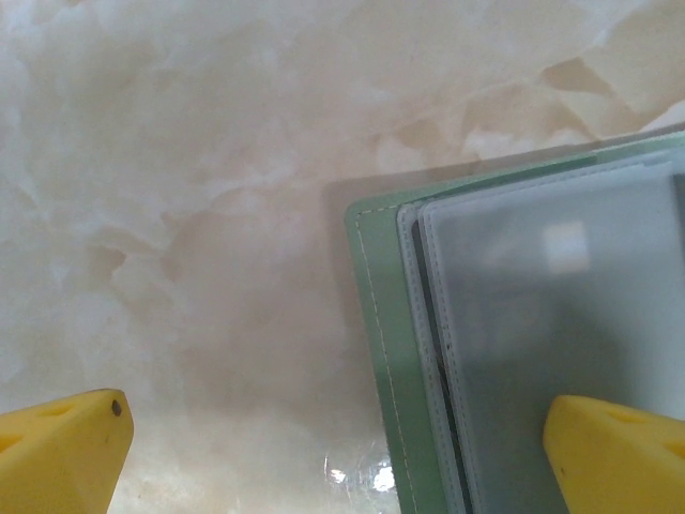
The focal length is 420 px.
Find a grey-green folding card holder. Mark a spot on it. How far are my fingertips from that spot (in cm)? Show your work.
Where the fingertips would meet: at (339, 414), depth: about 9.4 cm
Grey-green folding card holder: at (443, 374), depth: about 9.8 cm
Forward = object depth - fingertip depth = 9.8 - 9.4 = 0.4 cm
Right of the fingertips: about 2.4 cm
Down from the fingertips: about -0.8 cm
Total distance = sqrt(forward^2 + right^2 + down^2) = sqrt(0.4^2 + 2.4^2 + (-0.8)^2) = 2.6 cm
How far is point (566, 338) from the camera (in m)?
0.093
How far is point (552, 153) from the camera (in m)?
0.099
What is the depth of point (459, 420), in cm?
9.9
